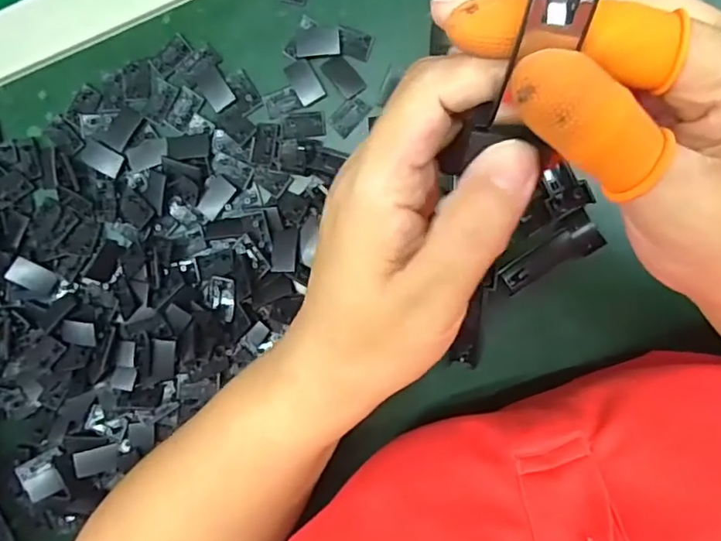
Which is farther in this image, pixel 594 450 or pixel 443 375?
pixel 443 375

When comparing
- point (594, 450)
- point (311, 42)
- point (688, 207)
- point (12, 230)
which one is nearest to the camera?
point (688, 207)

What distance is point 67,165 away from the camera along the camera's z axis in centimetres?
36.1

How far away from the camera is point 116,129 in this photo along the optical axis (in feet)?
1.163

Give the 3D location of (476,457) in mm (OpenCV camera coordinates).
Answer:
(47, 75, 234)

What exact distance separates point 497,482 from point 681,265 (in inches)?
4.30

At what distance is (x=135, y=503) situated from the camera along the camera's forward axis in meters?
0.280

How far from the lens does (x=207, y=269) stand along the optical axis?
35.3 cm

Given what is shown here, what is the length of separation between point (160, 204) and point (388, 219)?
0.224 m

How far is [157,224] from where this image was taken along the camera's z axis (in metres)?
0.354

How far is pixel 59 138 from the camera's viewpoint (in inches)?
14.30

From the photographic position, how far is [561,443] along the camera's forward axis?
0.224m

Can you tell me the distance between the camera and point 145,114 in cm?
35.4

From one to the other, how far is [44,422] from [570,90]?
14.52 inches

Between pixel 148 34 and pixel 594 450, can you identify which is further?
pixel 148 34

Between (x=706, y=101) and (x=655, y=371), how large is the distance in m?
0.137

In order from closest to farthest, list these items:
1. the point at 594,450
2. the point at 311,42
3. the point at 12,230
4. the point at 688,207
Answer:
the point at 688,207
the point at 594,450
the point at 311,42
the point at 12,230

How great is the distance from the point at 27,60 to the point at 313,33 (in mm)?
182

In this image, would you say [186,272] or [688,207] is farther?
[186,272]

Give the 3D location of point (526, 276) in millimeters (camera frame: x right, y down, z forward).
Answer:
(94, 3, 320)

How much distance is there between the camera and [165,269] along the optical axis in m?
0.353

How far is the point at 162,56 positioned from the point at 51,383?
212mm

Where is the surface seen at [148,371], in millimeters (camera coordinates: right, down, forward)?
(-126, 60, 358)
